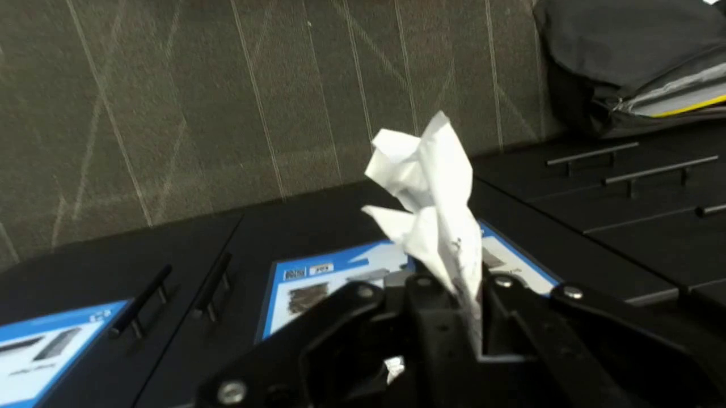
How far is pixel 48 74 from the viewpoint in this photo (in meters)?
0.860

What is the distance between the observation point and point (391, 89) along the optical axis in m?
0.939

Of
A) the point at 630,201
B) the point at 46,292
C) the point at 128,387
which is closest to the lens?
the point at 128,387

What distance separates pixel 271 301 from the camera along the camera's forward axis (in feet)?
1.488

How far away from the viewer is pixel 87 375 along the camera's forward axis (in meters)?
0.384

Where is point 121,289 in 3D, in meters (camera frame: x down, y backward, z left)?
(0.115, -0.576, 0.337)

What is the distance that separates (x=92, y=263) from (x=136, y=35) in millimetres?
474

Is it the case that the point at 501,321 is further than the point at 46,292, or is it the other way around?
the point at 46,292

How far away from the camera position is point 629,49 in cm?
82.7

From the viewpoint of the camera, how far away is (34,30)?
83.6cm

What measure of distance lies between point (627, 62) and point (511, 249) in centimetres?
59.1

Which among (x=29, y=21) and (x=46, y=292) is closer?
(x=46, y=292)

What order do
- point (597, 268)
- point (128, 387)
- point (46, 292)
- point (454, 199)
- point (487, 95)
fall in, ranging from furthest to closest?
point (487, 95)
point (46, 292)
point (597, 268)
point (128, 387)
point (454, 199)

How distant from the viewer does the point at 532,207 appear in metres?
0.579

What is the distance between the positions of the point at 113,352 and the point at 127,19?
0.724 meters

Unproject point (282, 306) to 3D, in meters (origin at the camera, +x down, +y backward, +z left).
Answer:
(0.106, -0.438, 0.086)

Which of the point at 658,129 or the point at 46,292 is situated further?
the point at 658,129

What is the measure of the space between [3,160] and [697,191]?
1247mm

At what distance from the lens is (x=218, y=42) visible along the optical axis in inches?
34.55

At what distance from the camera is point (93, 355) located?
41.5 centimetres

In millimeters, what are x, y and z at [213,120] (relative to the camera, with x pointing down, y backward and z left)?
(-189, -918, 334)

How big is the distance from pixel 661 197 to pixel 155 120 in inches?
36.60

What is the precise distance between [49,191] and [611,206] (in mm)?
1082
